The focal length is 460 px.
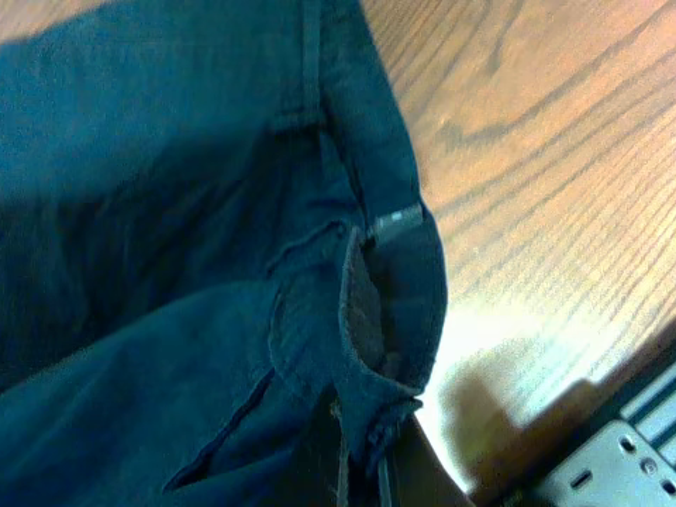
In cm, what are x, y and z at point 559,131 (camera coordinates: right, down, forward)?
(14.6, -8.0, 29.2)

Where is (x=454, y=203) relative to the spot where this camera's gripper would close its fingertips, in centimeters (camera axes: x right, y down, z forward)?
(7.4, -6.8, 21.0)

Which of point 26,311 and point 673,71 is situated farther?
point 26,311

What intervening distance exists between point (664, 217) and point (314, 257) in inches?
9.06

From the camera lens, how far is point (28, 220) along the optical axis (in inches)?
13.03

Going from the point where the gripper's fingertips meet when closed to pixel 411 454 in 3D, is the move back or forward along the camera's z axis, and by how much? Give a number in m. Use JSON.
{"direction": "back", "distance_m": 0.029}

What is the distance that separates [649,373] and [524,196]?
14.0cm

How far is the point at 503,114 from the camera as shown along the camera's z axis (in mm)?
297

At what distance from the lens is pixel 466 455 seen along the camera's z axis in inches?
12.30

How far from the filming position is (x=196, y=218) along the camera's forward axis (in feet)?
1.057

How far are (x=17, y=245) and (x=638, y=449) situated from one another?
0.429 m

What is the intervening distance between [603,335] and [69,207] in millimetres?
377

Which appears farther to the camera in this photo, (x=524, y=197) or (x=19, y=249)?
(x=19, y=249)

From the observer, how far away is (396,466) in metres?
0.063

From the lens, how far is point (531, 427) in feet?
1.000

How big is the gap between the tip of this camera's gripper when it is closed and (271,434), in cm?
22.8

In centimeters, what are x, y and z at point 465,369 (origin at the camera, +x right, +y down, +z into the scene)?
(8.8, 8.0, 31.0)

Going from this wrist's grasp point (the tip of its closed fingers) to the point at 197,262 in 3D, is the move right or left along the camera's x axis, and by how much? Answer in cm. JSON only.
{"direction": "left", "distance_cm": 10.2}

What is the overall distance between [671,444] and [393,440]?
0.937ft

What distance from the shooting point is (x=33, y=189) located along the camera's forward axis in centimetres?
33.0

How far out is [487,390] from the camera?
308mm

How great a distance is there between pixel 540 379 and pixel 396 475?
0.279 meters

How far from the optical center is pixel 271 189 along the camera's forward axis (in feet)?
1.036

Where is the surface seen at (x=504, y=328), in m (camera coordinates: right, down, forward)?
(0.113, 0.051, 0.304)
